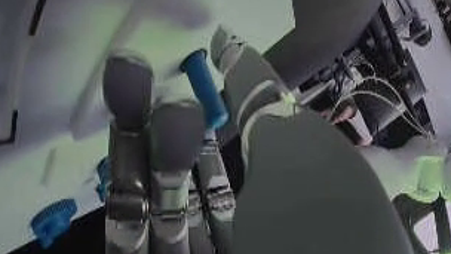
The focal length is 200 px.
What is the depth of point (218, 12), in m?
0.12
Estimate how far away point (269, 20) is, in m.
0.16
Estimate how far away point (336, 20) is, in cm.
26.7
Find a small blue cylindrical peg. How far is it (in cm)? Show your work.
Location: (203, 89)
Edge pixels: (191, 54), (217, 129)
Apparent size = √((217 - 191)² + (129 - 54)²) = 79 px
Actual size ≈ 4.7 cm
Depth = focal length · actual size / apparent size = 200 · 4.7 / 79 = 11.9 cm
